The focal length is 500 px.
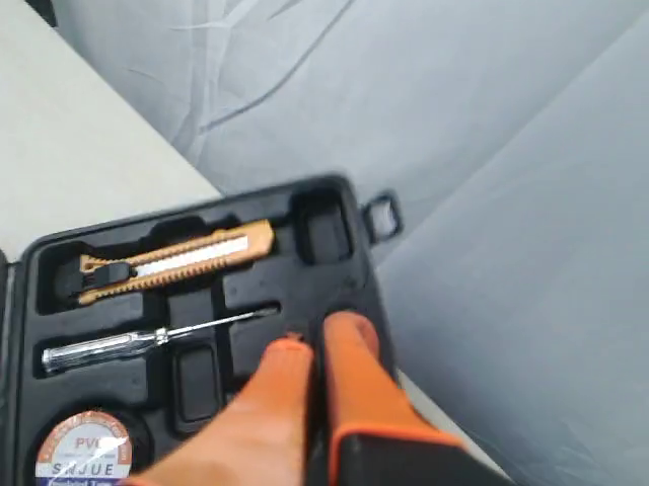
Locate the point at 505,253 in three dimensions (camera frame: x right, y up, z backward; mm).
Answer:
(129, -24, -356)

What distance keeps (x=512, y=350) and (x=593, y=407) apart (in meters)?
0.07

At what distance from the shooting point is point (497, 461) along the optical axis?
427mm

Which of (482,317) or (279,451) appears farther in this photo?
(482,317)

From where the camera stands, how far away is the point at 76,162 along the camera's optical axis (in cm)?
39.8

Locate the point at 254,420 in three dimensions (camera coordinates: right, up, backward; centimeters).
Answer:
(-1.0, -3.0, -7.4)

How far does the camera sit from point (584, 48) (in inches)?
9.99

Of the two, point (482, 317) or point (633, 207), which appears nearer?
point (633, 207)

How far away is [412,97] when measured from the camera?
0.34 meters

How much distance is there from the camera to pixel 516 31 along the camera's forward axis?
273 millimetres

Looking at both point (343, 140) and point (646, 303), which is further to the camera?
point (343, 140)

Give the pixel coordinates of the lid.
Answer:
[325, 228]

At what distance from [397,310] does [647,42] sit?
299 mm

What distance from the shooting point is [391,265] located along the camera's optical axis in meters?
0.45

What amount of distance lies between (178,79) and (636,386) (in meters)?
0.47

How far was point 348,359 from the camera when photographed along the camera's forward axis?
0.09 meters

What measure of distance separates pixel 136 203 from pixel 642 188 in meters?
0.34

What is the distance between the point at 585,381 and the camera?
0.36 metres
